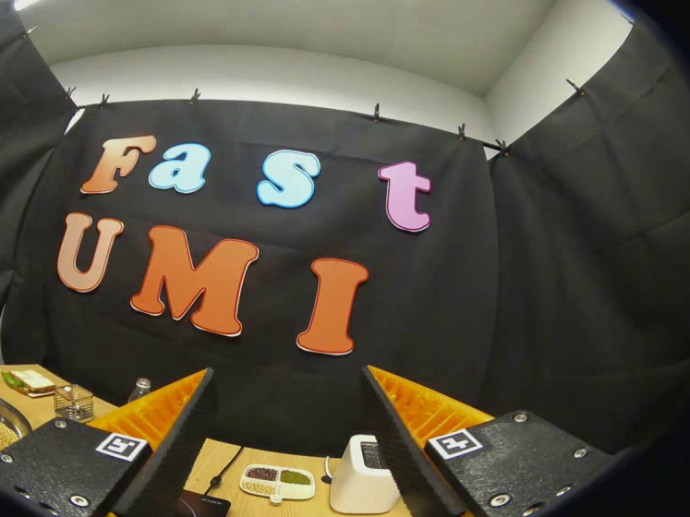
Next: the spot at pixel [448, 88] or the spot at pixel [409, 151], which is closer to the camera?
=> spot at pixel [409, 151]
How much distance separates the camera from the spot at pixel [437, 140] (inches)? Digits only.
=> 36.0
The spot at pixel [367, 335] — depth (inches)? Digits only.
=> 28.9
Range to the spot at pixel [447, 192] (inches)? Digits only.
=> 33.8
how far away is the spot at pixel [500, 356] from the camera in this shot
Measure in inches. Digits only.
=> 31.3
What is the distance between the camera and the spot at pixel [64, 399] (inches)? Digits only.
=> 16.8
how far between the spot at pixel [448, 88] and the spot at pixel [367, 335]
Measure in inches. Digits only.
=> 80.9
